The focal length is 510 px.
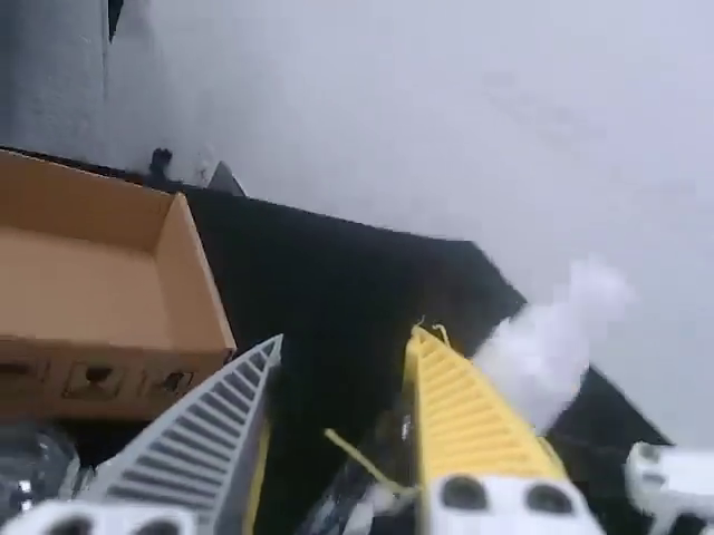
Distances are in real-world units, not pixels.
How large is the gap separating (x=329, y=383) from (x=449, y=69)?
0.554m

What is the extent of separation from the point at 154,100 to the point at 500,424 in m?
1.394

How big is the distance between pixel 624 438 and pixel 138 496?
566mm

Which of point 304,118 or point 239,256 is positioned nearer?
point 239,256

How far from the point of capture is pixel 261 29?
109.6 centimetres

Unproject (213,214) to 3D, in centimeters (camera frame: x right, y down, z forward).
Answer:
(-12.9, -4.6, 49.3)

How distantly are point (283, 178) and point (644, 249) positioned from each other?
2.332ft

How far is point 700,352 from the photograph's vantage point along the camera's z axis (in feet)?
1.762

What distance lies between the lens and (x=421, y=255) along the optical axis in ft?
2.257

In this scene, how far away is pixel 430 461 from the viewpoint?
0.282 feet

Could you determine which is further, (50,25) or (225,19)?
(225,19)

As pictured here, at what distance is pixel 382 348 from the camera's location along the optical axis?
1.473ft

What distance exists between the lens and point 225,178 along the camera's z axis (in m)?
1.243

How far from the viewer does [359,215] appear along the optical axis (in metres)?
0.916

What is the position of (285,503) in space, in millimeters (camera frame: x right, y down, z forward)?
(-32, 129, 270)

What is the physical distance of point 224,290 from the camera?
0.402 meters

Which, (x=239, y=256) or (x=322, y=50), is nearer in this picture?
(x=239, y=256)

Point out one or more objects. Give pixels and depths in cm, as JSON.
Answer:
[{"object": "box", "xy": [189, 278], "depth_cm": 33.0}]
